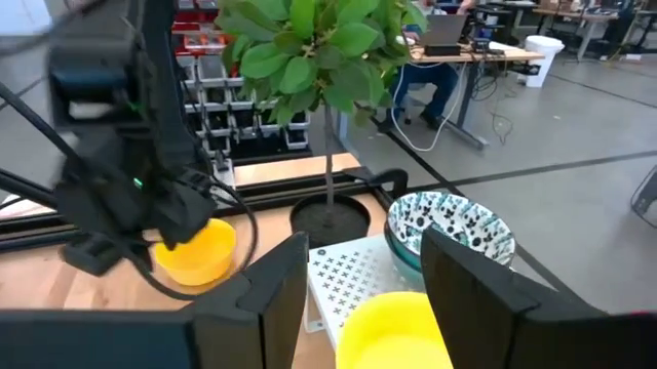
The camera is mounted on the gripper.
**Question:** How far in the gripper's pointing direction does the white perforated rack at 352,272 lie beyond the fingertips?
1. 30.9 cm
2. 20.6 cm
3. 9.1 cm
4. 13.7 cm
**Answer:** 2

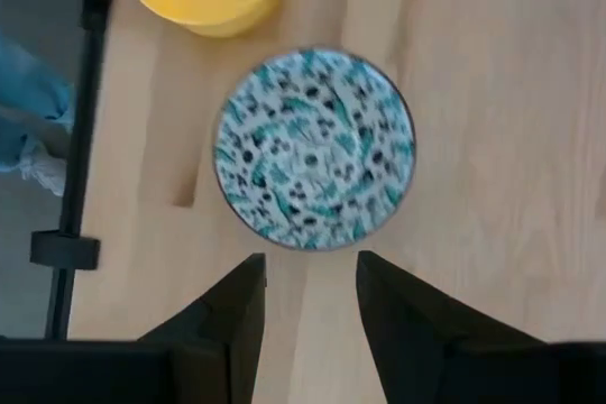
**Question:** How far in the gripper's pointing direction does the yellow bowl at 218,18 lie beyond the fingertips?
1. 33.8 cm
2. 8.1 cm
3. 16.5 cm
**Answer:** 3

